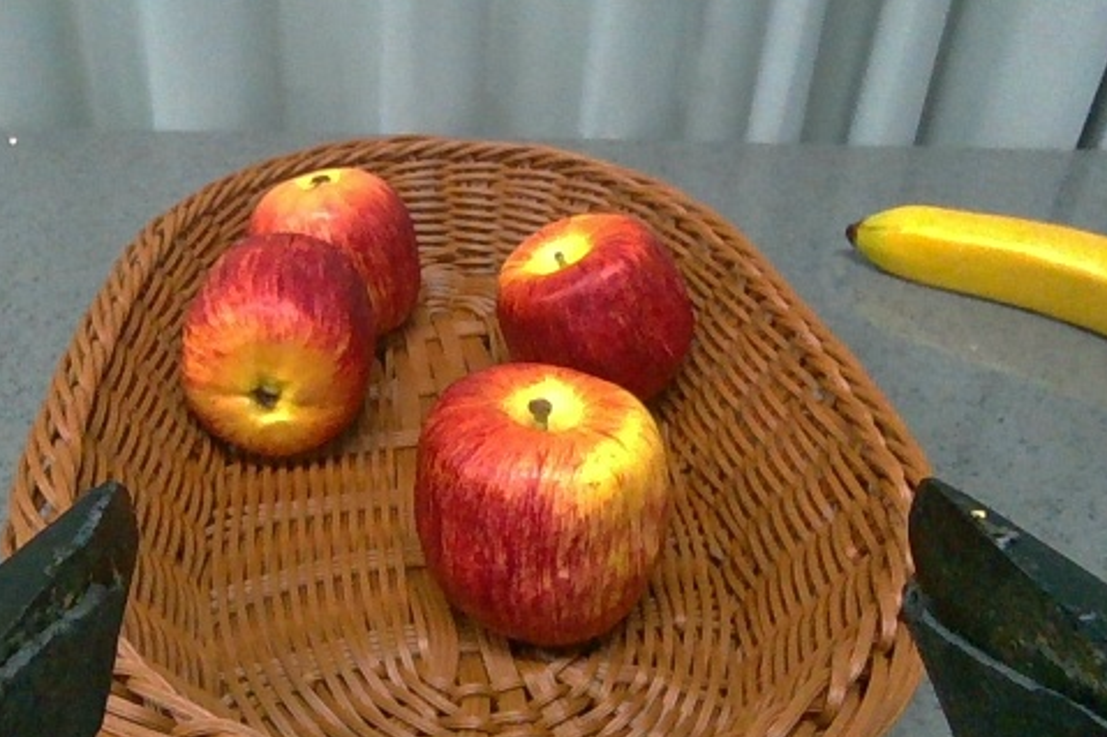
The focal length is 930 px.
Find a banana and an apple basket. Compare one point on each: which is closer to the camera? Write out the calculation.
Banana: pixel (1085, 278), depth ≈ 42.1 cm
Apple basket: pixel (303, 691), depth ≈ 23.8 cm
Comparison: 23.8 < 42.1
Answer: apple basket
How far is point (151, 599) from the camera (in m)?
0.240
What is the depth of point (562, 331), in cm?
30.8
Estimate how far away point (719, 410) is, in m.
0.321
